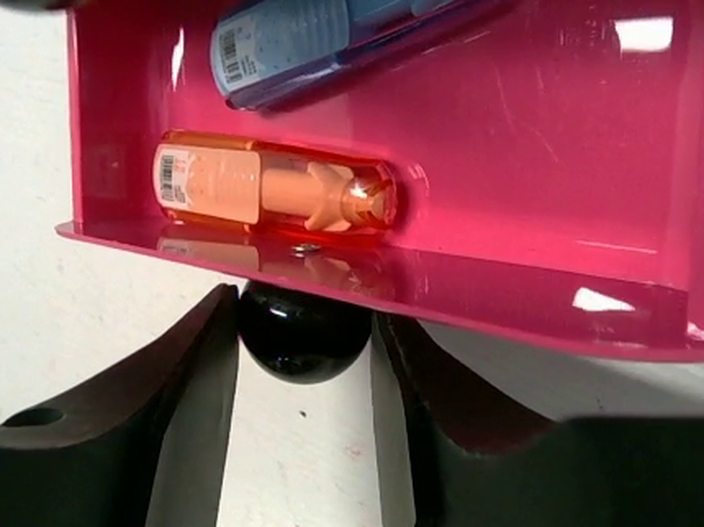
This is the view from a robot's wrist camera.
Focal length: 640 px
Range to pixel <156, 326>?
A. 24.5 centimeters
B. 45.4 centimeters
A
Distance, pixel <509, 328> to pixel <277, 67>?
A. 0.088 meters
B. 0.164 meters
A
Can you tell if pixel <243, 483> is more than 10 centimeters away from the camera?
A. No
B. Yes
B
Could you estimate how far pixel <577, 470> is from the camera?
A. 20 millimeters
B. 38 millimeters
B
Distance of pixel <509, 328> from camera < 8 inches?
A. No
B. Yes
B
